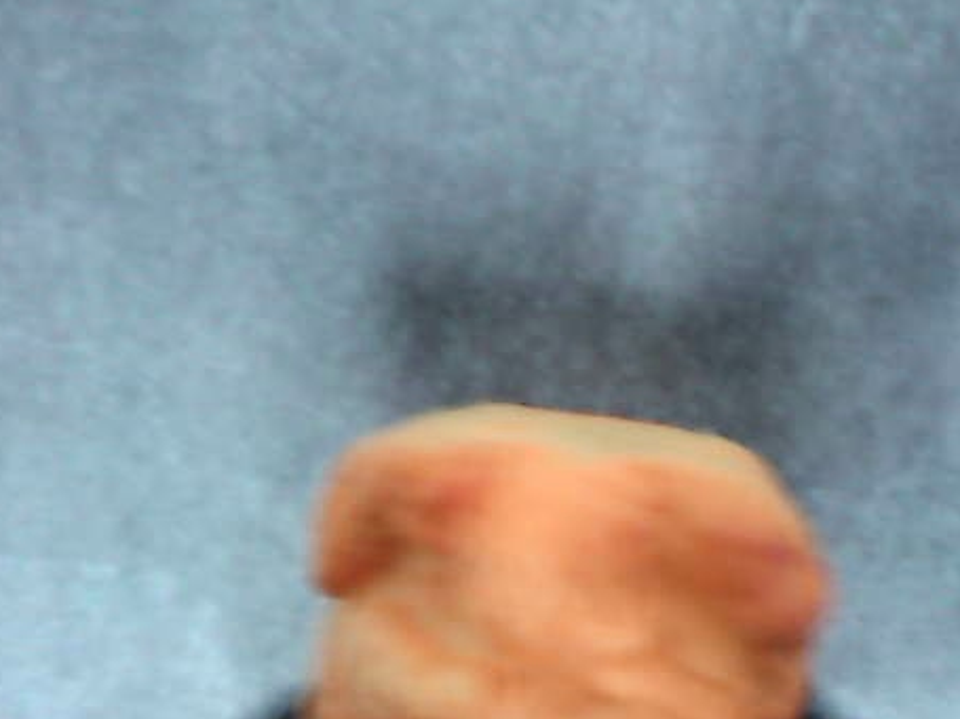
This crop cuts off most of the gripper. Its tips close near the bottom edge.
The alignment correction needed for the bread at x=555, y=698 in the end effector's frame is 0.000 m to the right and 0.025 m up.
